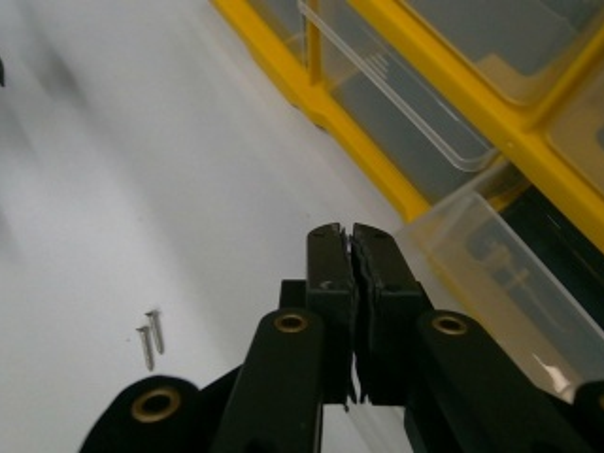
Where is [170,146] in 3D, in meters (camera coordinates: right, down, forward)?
(-0.088, -0.054, 0.275)

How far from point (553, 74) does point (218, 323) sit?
0.640 feet

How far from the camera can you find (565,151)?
0.128 metres

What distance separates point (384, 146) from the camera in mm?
228

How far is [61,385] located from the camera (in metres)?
0.225

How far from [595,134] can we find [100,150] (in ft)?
0.896

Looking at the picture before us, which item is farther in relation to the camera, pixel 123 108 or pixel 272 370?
pixel 123 108

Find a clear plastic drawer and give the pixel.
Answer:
(508, 291)

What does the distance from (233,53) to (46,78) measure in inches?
5.42

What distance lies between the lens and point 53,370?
0.750 feet

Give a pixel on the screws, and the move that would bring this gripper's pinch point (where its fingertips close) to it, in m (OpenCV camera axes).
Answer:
(148, 344), offset (-0.096, 0.060, 0.119)

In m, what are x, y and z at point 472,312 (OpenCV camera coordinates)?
(0.089, 0.045, 0.212)

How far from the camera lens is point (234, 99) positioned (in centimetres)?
28.6

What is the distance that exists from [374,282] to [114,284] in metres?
0.209

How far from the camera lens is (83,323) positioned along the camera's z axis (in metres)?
0.237

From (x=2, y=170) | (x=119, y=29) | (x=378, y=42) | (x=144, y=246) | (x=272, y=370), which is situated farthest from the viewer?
(x=119, y=29)

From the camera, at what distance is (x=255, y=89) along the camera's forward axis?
28.8cm

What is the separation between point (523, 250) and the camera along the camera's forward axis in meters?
0.140

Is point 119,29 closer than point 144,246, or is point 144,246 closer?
point 144,246
